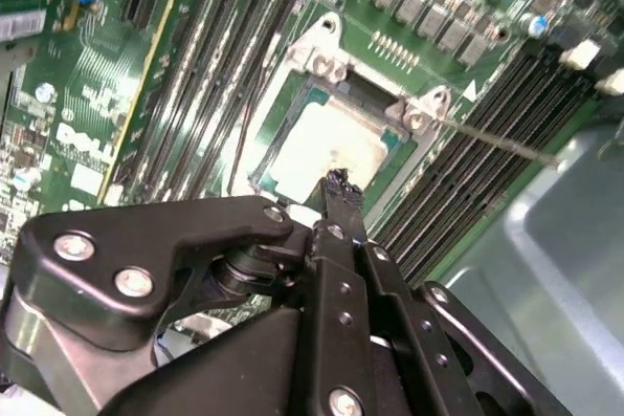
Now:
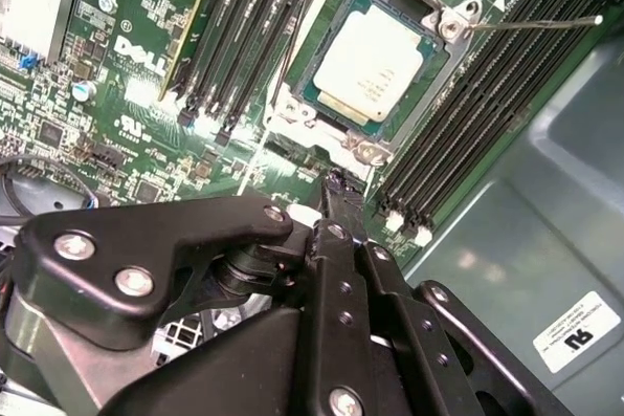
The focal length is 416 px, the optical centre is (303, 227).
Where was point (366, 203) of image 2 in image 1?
hidden
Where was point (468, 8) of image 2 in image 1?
[436, 97]
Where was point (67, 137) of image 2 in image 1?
[13, 221]
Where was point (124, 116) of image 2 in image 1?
[72, 201]
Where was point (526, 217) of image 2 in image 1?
[497, 322]
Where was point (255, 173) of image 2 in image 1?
hidden
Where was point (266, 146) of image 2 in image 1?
hidden
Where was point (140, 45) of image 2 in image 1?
[85, 133]
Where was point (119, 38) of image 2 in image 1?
[61, 125]
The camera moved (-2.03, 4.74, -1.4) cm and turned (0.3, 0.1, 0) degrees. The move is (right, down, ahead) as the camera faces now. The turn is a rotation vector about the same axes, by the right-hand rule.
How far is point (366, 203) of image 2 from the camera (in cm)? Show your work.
Match in image 1: hidden, so can't triangulate
Estimated depth ≈ 24.6 cm
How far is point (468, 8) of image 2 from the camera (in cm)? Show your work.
Match in image 1: (436, 97)
Lens distortion: small
Without the rotation = (436, 97) rotated by (-0.3, -0.1, 0) degrees = (435, 99)
Shift in y = 99 − 8 = 91 px
Pixels from centre = 99 − 227 = -128 px
Depth = (focal length × move down − pixels from centre × move ahead) ÷ shift = (416 × 4.74 − (-128) × (-1.4)) ÷ 91 = (1971.84 − 179.2) ÷ 91 = 1792.64 ÷ 91 = 19.7 cm
